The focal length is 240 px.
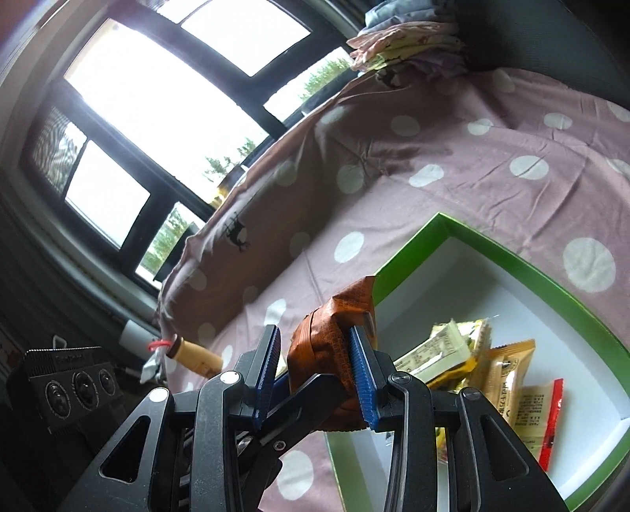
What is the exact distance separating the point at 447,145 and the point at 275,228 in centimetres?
45.1

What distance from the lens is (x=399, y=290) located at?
252 millimetres

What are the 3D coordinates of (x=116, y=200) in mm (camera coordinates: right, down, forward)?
(-1148, -401, 1032)

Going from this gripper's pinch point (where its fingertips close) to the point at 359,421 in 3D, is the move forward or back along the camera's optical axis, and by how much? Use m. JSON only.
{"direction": "back", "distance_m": 0.026}

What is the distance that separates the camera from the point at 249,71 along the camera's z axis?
0.89 metres

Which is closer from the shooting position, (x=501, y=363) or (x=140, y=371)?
(x=501, y=363)

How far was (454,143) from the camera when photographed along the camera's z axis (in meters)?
0.38

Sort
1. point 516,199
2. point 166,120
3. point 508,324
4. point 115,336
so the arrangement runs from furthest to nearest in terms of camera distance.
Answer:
point 115,336
point 166,120
point 516,199
point 508,324

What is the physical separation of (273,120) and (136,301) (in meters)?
1.30

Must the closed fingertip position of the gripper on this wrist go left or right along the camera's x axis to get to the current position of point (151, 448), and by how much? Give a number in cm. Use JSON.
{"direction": "left", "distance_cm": 4.4}

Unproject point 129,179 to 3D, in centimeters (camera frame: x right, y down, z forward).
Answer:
(-102.5, -50.4, 100.1)

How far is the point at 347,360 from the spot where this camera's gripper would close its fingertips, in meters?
0.03

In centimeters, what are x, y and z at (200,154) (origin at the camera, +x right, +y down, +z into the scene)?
(-61.3, -62.5, 111.2)

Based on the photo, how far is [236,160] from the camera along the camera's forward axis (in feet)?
3.93

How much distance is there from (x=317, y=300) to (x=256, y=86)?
3.714ft

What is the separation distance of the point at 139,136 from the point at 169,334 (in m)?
1.05

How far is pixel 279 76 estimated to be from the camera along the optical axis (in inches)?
36.93

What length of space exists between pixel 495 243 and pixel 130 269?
1.67 m

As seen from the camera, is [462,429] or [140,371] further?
[140,371]

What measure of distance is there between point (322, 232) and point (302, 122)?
30.7 centimetres

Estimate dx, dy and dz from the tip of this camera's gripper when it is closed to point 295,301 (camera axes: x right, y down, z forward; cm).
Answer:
(-3.5, 2.5, 33.1)

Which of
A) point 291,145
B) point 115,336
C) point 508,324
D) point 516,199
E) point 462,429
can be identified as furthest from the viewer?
point 115,336

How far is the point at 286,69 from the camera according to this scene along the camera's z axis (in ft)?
3.04

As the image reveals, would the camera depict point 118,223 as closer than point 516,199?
No

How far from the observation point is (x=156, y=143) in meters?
0.98

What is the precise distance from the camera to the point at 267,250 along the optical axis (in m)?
0.62

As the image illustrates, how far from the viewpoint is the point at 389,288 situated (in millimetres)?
248
